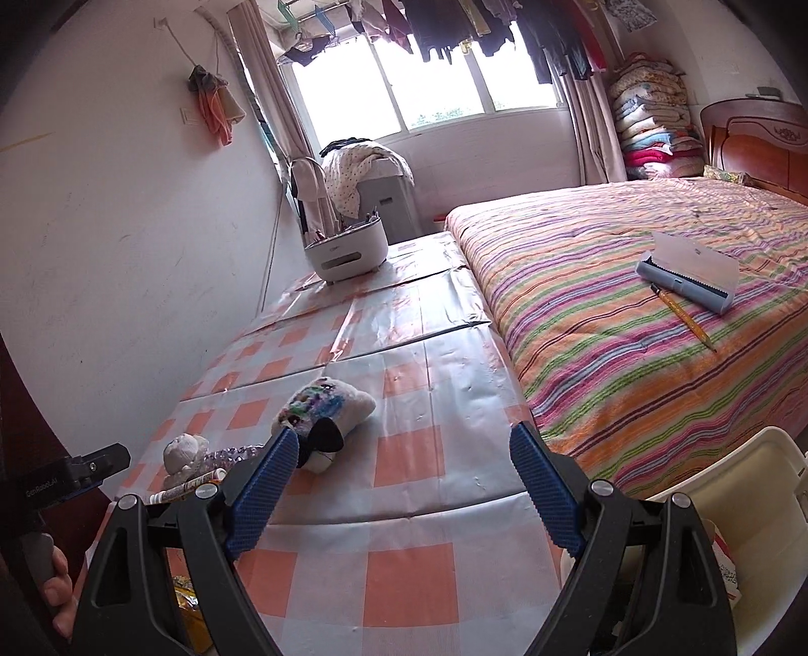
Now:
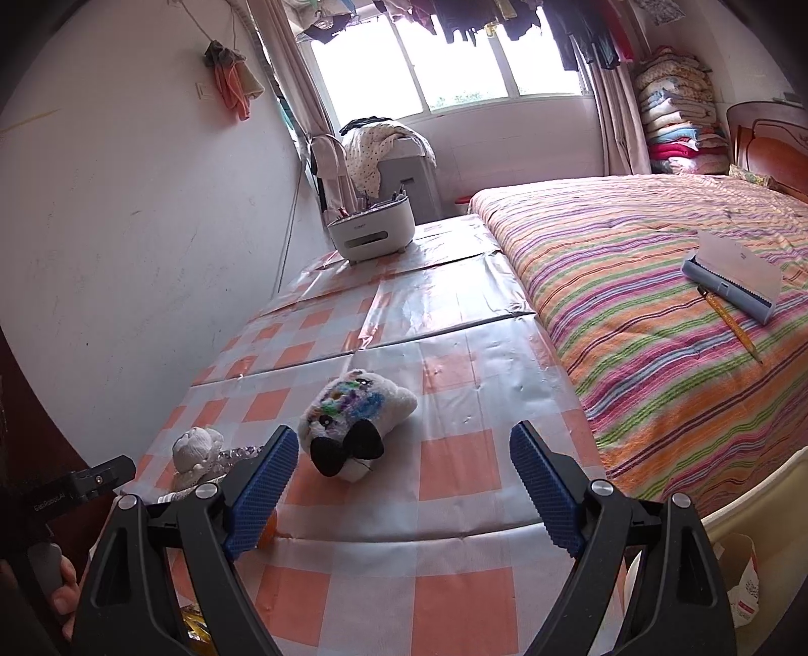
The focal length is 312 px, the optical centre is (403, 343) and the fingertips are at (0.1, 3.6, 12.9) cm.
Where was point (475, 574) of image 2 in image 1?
[419, 549]
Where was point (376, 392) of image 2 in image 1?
[338, 395]
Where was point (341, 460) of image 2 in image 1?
[306, 453]
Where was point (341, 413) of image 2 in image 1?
[307, 413]
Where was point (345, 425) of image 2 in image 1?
[310, 423]
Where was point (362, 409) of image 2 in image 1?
[325, 409]
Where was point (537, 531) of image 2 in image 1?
[475, 511]
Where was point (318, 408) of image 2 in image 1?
[288, 409]
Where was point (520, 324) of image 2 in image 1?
[475, 332]
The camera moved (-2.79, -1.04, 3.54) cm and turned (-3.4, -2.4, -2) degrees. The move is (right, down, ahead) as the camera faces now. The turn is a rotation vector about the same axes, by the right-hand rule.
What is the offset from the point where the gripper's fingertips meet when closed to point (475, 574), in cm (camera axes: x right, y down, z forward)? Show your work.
Match in image 1: (419, 549)
Lens distortion: too large to triangulate
Depth ≈ 13.8 cm
Right of the camera ≈ 4.1 cm
Down from the camera ≈ 13.2 cm
From the fingertips = (right, down, depth) - fingertips = (4.1, 13.2, 13.8) - (0.1, 3.6, 12.9) = (4.0, 9.6, 0.9) cm
Between the fingers? no
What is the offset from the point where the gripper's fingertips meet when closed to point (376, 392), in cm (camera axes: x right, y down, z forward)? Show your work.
Match in image 1: (338, 395)
Lens distortion: too large to triangulate
Depth ≈ 24.4 cm
Right of the camera = (x - centre x) · depth / focal length = (376 - 403) · 24.4 / 312 = -2.1 cm
Down from the camera = (y - centre y) · depth / focal length = (392 - 343) · 24.4 / 312 = 3.8 cm
From the fingertips = (right, down, depth) - fingertips = (-2.1, 3.8, 24.4) - (0.1, 3.6, 12.9) = (-2.2, 0.2, 11.5) cm
Between the fingers? no
